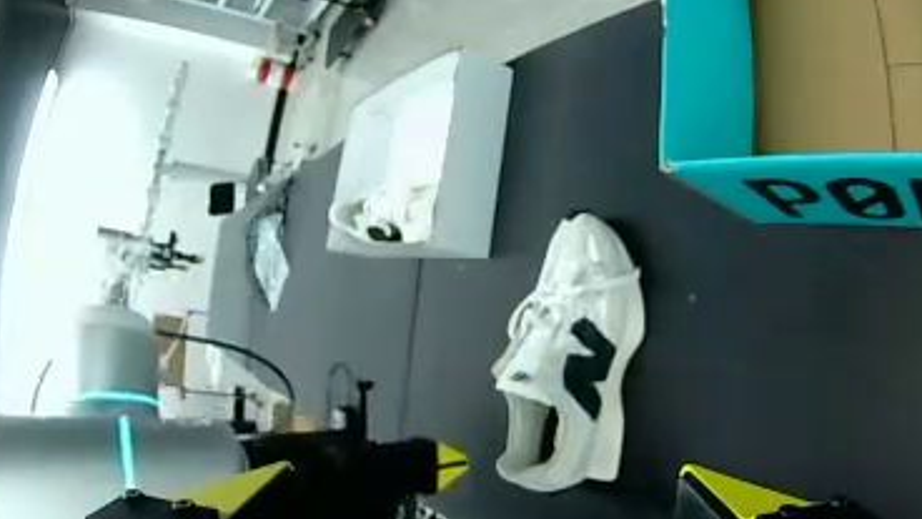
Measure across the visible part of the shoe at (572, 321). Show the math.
True span ≈ 27.9 cm
Edge pixels: (542, 489), (592, 215)
Span in pixels = sqrt((592 - 542)^2 + (489 - 215)^2) = 279 px
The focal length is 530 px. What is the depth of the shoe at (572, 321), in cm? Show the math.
Distance from the camera = focal length * true span / span in pixels = 530 * 27.9 / 279 = 53.0 cm
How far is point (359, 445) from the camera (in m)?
0.37
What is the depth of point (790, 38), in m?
0.41
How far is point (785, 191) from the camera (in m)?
0.32
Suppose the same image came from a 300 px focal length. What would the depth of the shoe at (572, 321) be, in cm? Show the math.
Distance from the camera = focal length * true span / span in pixels = 300 * 27.9 / 279 = 30.0 cm
